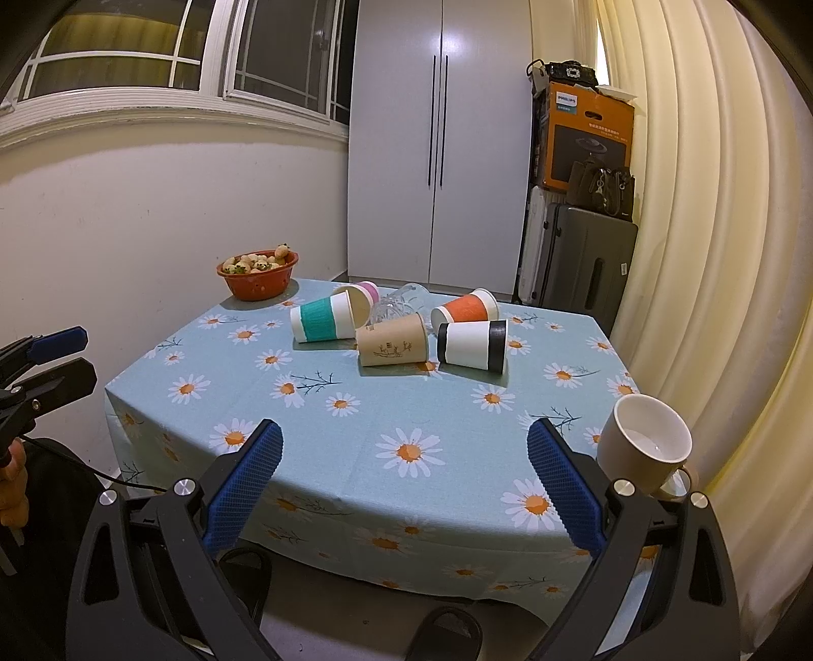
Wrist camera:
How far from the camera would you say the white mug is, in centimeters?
26.9 centimeters, roughly.
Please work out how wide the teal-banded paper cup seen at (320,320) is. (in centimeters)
About 6.0 centimeters.
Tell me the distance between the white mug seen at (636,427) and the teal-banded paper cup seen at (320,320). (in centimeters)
Close to 43.7 centimeters.
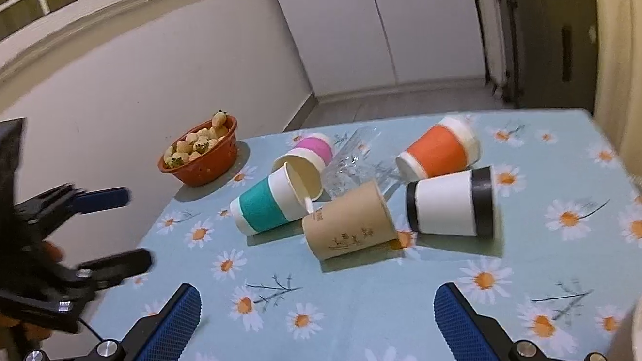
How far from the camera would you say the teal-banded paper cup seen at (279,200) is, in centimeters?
35.1 centimeters, roughly.
